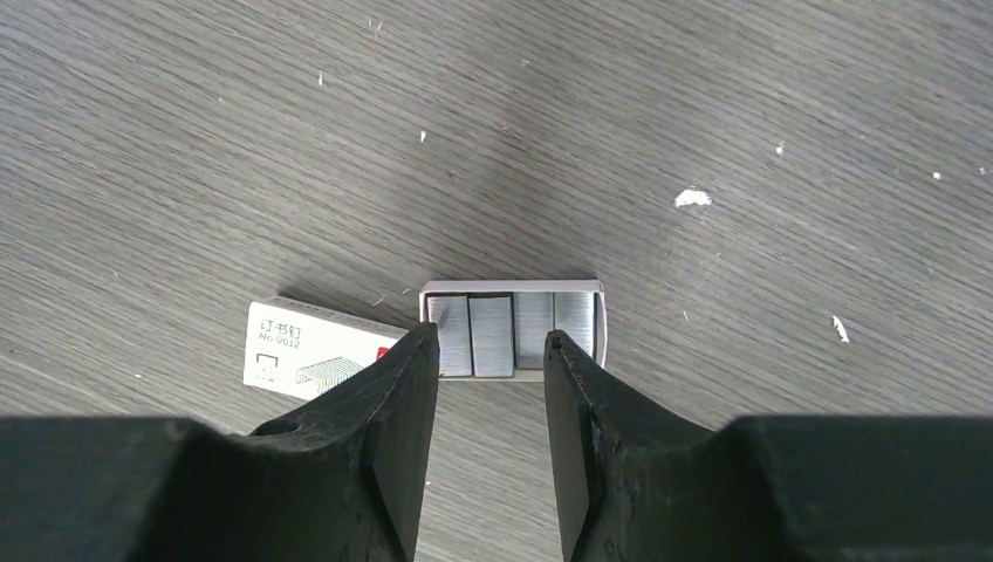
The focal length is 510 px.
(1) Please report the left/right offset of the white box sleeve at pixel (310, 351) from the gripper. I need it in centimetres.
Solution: Looks like 6 centimetres left.
